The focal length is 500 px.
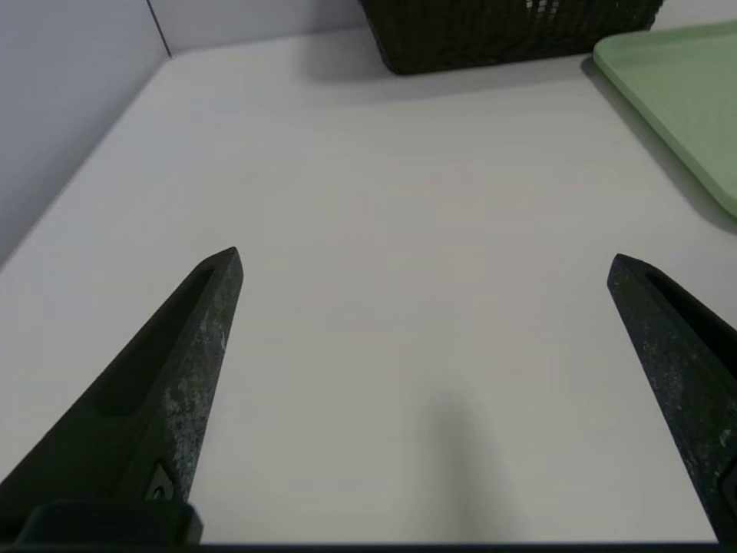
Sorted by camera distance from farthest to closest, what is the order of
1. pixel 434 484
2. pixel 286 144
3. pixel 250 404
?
pixel 286 144 > pixel 250 404 > pixel 434 484

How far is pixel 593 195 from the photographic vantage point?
28.3 cm

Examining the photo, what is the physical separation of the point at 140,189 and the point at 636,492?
354 mm

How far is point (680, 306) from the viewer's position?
9.6cm

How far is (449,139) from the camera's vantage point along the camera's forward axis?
35.4 centimetres

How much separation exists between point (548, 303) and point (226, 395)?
0.15 meters

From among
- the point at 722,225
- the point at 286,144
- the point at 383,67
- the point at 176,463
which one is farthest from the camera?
the point at 383,67

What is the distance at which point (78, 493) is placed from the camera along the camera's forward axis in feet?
0.21

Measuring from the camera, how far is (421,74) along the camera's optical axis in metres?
0.44

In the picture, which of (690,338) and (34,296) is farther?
(34,296)

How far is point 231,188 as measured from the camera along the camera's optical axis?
346 millimetres

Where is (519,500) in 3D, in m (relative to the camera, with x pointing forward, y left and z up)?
(0.168, -0.052, -0.077)

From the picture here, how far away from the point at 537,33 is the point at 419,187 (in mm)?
205

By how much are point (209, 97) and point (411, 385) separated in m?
0.38

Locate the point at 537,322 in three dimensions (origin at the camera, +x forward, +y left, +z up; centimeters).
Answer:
(22.2, -7.7, -2.1)

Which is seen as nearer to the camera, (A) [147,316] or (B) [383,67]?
(A) [147,316]

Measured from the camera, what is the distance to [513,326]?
22.3 centimetres

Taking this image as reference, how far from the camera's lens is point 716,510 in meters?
0.08

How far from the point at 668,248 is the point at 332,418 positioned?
0.608 feet

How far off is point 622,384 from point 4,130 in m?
0.44

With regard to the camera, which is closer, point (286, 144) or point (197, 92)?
point (286, 144)

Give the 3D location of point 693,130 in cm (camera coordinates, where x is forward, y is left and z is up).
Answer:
(31.4, -21.3, 9.6)

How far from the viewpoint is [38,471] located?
0.217 ft
